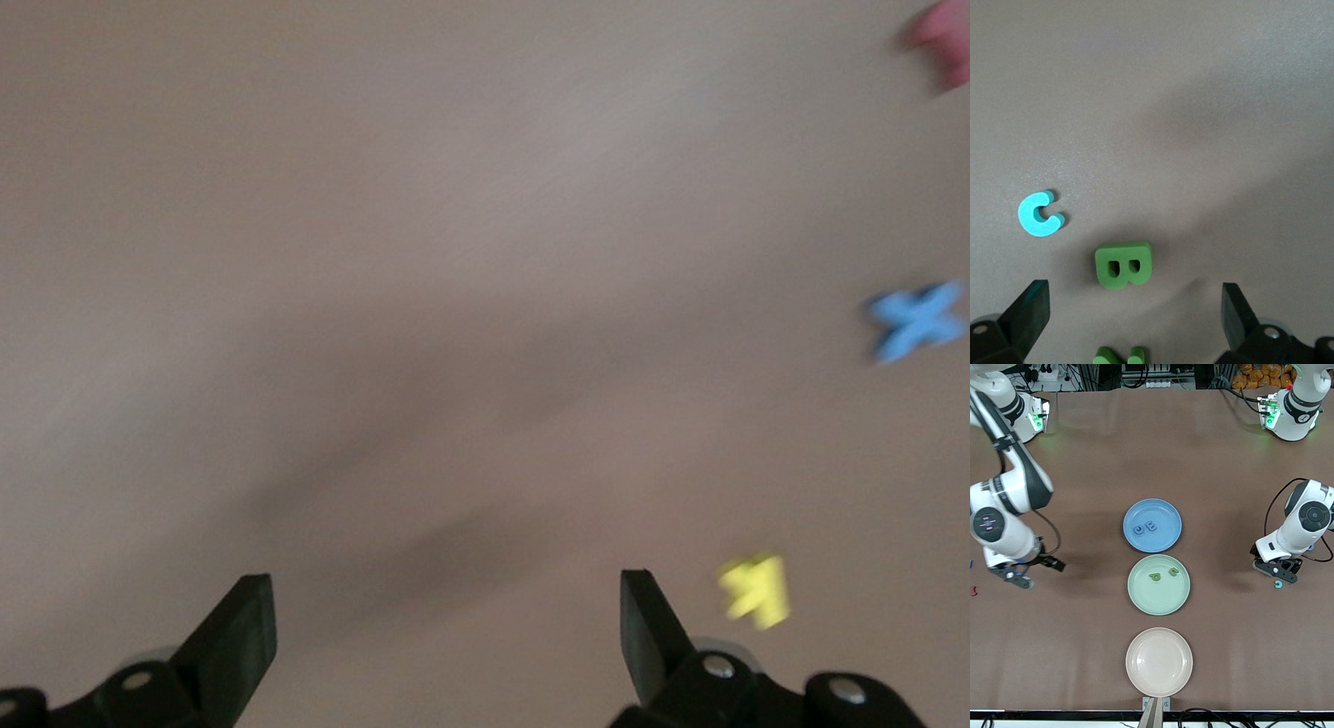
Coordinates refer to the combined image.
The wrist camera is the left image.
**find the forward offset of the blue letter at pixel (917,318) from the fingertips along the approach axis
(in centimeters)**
~9.5 centimeters

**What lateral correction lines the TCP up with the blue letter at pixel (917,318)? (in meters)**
Right by 0.198 meters

